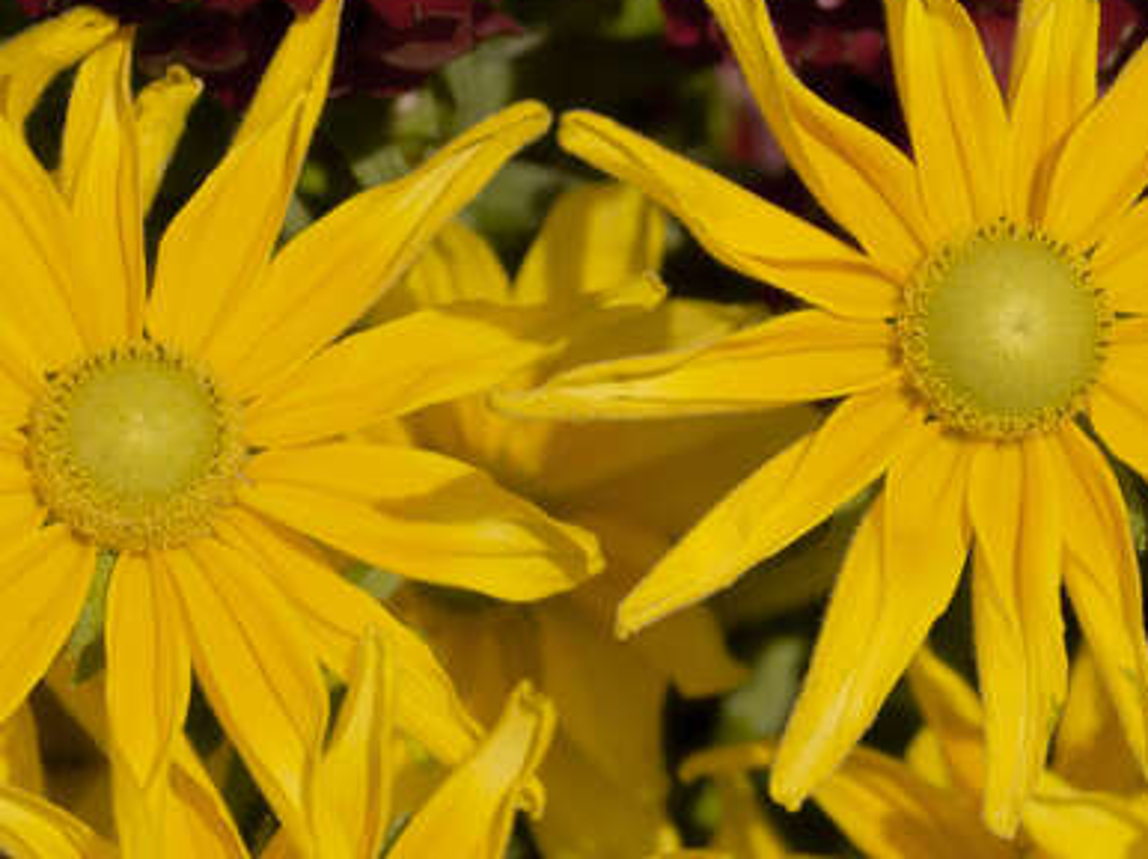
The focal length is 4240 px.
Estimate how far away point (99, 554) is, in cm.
41.4
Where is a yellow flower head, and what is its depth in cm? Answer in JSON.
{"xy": [1006, 337], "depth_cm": 40.7}
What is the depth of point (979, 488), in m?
0.414
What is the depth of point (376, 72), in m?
0.443
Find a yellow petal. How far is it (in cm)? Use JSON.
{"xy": [935, 49], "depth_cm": 41.0}
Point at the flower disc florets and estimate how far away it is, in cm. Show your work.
Location: (1003, 331)
Edge pixels: (979, 432), (1027, 230)
Size in pixels = √((1027 − 979)² + (432 − 230)²) = 208 px
True size ≈ 2.0 cm
Depth = focal length × true size / size in pixels = 4240 × 2.0 / 208 = 40.8 cm
